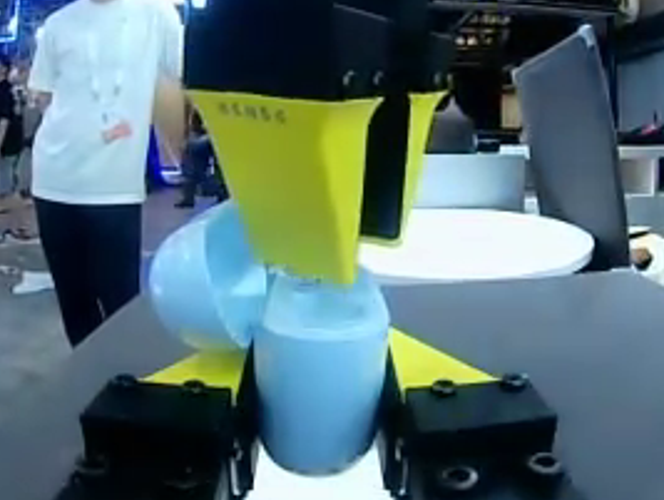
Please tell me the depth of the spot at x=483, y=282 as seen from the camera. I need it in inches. I'd say 27.6in.
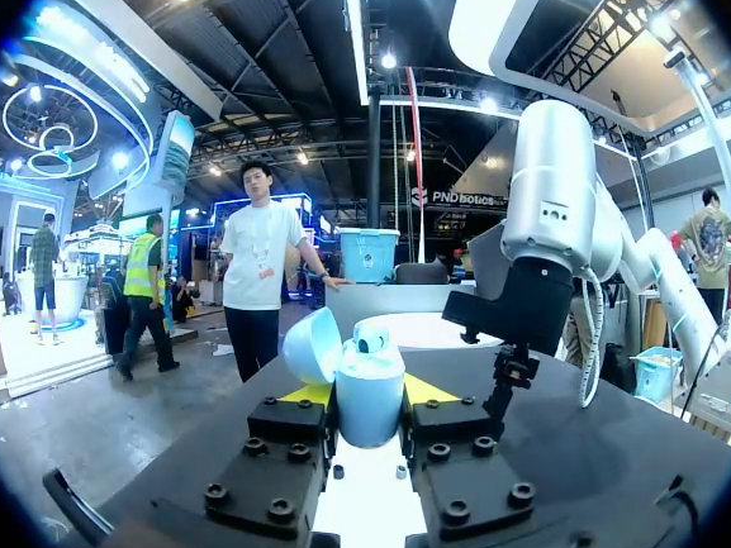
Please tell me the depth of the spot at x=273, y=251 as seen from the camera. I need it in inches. I'd say 53.2in.
